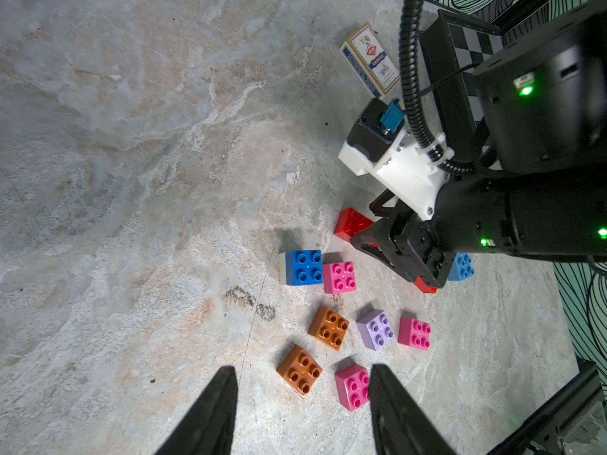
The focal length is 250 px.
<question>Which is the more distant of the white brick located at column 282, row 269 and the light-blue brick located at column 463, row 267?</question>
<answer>the light-blue brick</answer>
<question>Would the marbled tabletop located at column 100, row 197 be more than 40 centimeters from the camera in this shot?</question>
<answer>no</answer>
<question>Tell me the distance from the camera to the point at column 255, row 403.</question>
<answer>about 24.5 centimeters</answer>
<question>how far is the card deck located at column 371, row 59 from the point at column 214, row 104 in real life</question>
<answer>about 24.6 centimeters</answer>
